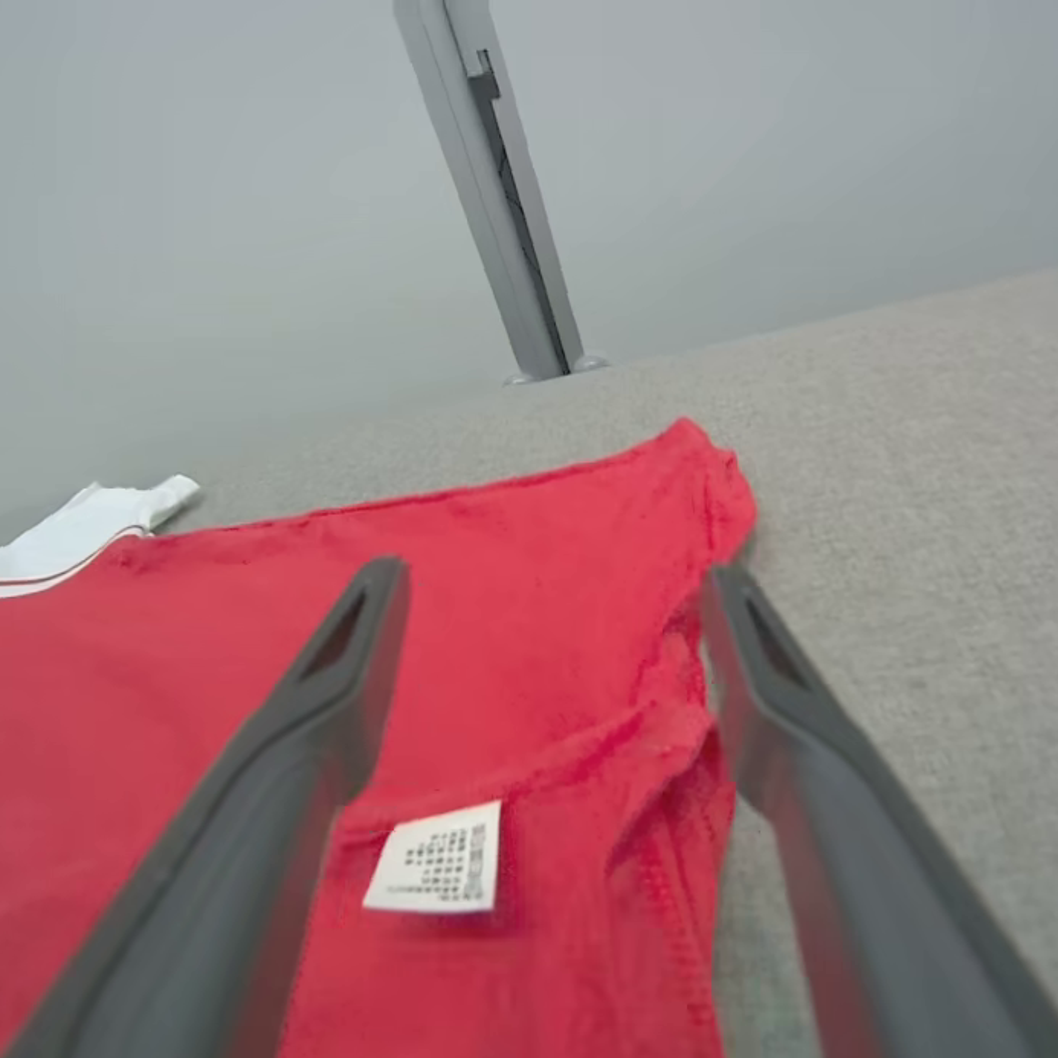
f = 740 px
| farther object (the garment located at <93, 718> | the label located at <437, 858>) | garment |
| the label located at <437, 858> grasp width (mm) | 26 |
